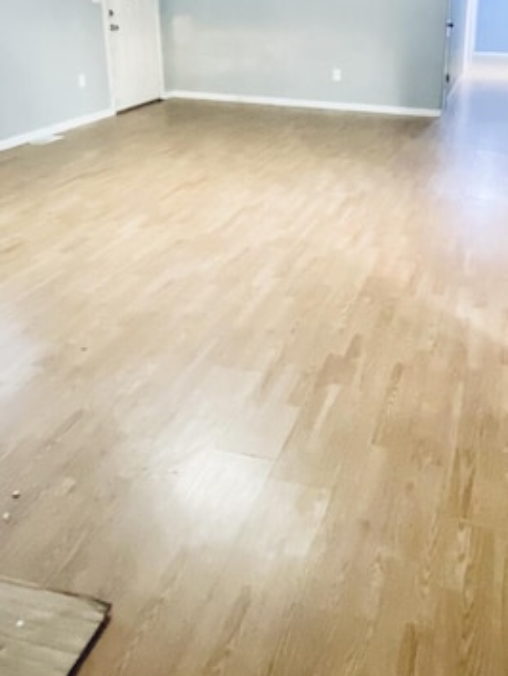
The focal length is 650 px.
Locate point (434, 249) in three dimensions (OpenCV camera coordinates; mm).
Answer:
(1009, -508, 3510)

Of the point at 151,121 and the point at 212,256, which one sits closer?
the point at 212,256

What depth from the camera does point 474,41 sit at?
10.9 metres

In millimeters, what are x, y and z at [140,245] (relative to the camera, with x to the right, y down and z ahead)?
(-601, -550, 3674)

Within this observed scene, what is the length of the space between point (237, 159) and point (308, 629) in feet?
13.2

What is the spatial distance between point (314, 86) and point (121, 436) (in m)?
5.54

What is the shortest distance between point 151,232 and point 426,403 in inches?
81.5

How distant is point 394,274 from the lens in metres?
3.27

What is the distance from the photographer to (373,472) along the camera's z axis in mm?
2127

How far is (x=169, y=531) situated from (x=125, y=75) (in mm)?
5760

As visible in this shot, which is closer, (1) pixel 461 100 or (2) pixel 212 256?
(2) pixel 212 256

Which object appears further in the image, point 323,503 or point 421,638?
point 323,503

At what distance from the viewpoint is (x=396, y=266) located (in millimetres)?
3344

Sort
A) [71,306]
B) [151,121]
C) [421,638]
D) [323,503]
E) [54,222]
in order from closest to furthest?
[421,638] → [323,503] → [71,306] → [54,222] → [151,121]

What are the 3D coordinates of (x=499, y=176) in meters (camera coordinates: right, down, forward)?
(1.87, -1.23, 4.61)

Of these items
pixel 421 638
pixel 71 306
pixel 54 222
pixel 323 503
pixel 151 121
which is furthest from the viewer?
pixel 151 121

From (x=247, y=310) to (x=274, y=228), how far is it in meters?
0.99

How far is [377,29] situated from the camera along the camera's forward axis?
6258 millimetres

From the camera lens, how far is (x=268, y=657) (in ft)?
5.52

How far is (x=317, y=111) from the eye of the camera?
6764mm

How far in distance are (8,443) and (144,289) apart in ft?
3.49

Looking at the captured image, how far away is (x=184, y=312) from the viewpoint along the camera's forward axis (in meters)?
3.02

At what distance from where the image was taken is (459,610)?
1.73 meters
